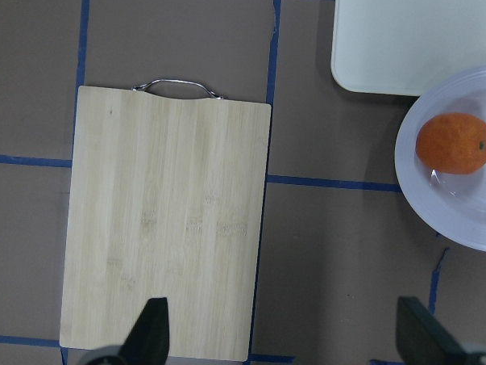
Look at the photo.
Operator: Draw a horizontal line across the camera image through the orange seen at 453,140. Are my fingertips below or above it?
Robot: below
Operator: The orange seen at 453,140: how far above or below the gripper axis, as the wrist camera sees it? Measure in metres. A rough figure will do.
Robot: up by 0.06
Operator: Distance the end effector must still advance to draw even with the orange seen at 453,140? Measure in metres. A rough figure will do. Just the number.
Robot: 0.26
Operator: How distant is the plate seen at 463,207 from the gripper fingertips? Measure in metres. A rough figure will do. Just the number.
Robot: 0.42
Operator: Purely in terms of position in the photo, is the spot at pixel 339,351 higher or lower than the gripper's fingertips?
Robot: lower
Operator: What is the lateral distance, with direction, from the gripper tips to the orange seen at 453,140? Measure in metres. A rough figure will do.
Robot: right by 0.21
